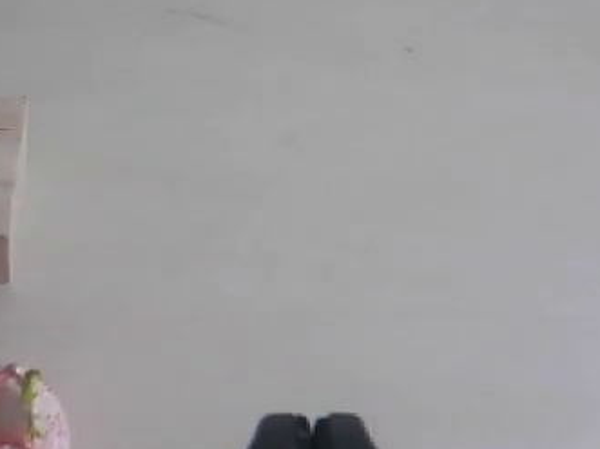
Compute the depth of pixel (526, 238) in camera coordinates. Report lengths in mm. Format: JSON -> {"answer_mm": 462}
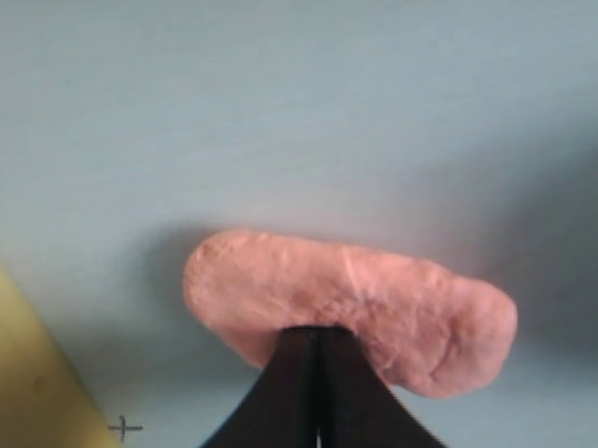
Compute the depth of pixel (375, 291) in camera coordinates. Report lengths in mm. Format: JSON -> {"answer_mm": 109}
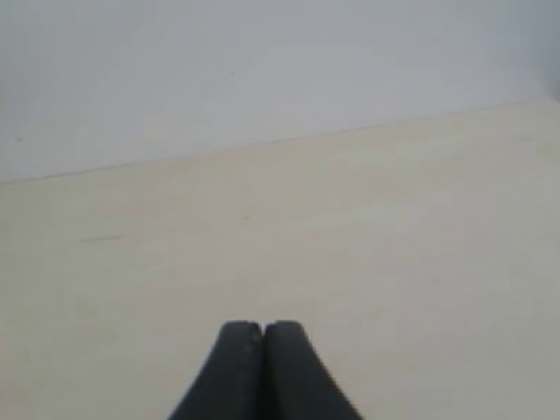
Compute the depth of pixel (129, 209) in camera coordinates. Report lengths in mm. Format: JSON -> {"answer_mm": 605}
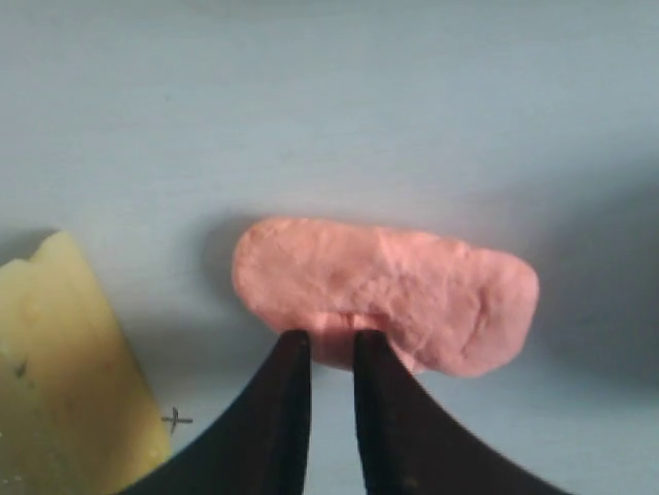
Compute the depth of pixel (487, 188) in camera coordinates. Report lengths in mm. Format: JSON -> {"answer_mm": 125}
